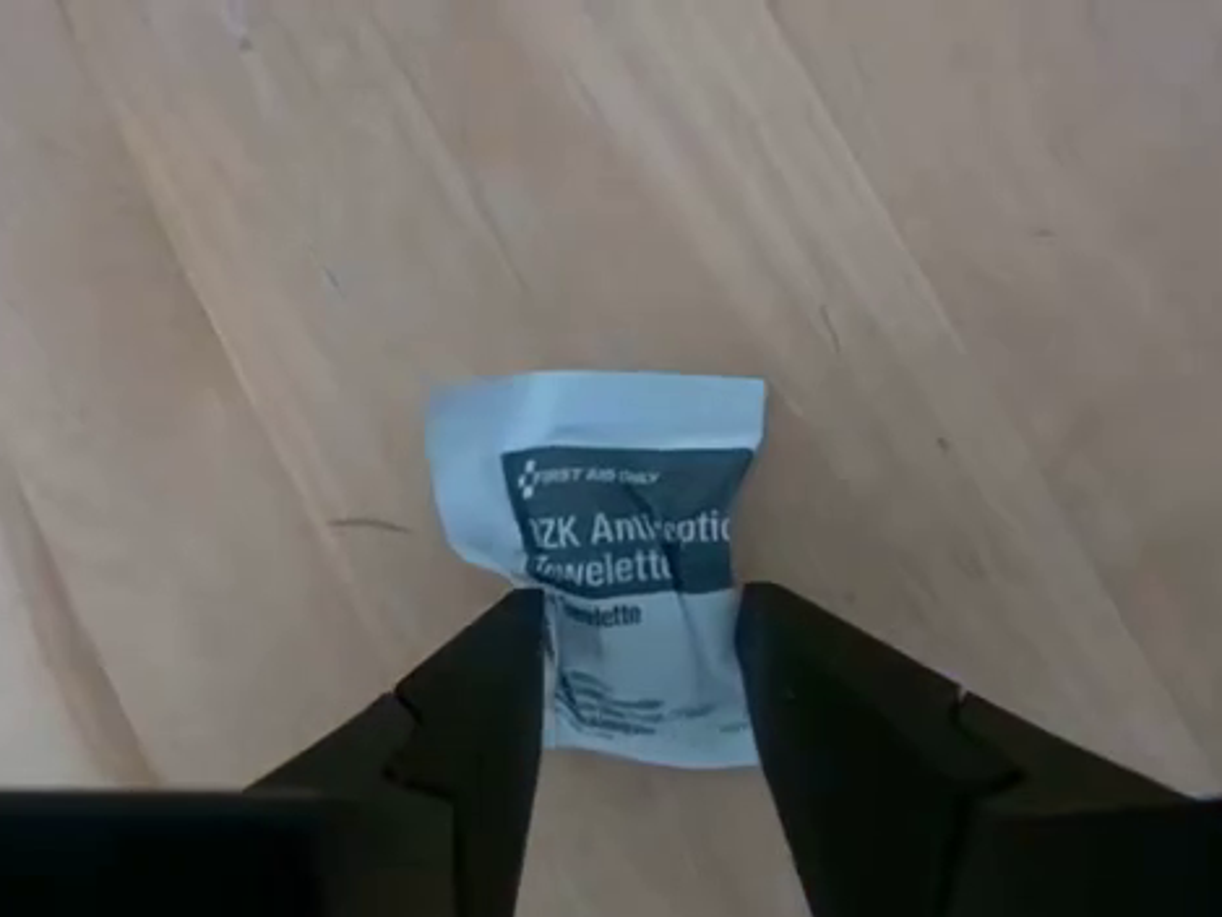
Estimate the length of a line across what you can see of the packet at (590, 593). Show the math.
True size ≈ 4.9 cm
Endpoints: (587, 749), (596, 371)
Size in the image = sqrt((596 - 587)^2 + (749 - 371)^2) = 378 px
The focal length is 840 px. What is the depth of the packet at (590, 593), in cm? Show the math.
Distance = focal length * true size / size in the image = 840 * 4.9 / 378 = 10.9 cm
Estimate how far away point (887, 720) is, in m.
0.068
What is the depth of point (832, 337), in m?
0.103
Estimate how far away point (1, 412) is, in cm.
13.8
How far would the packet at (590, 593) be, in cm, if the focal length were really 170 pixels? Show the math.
Distance = focal length * true size / size in the image = 170 * 4.9 / 378 = 2.2 cm
